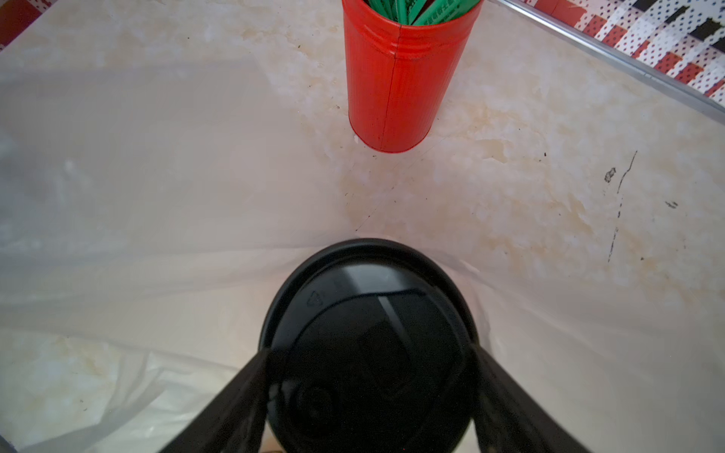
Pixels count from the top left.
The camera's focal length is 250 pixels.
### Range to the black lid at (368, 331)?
About 9.8cm.

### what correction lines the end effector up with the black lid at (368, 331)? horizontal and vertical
Shift it 0.1cm to the right and 0.9cm up.

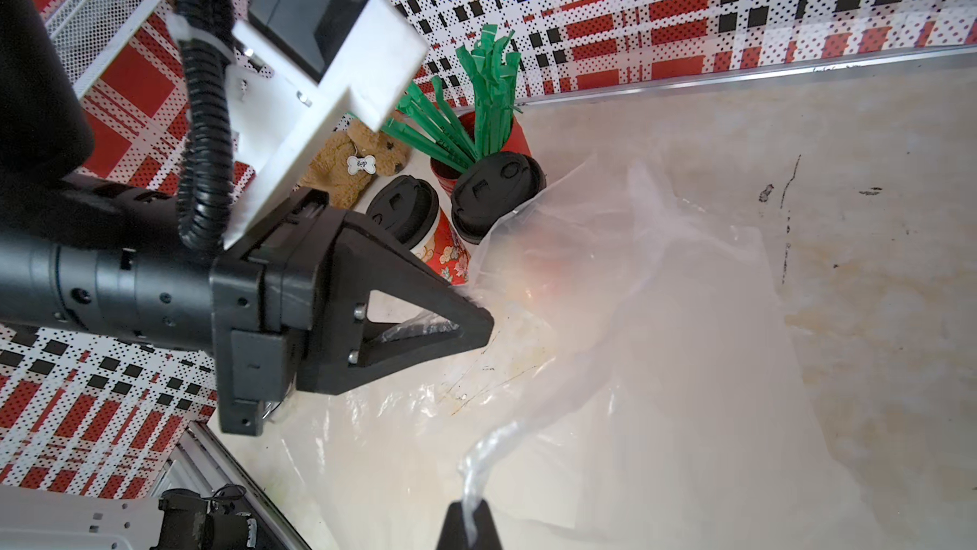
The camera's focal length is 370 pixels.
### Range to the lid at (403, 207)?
About 36.6cm.

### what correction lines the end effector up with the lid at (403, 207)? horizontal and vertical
Shift it 5.9cm to the left and 1.9cm up.

